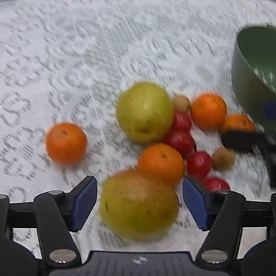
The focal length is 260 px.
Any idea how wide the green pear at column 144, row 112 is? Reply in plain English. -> The green pear at column 144, row 112: about 0.062 m.
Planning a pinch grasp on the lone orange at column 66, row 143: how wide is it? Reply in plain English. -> Best guess: 0.043 m.
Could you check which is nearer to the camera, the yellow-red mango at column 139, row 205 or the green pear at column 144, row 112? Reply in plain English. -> It looks like the yellow-red mango is nearer.
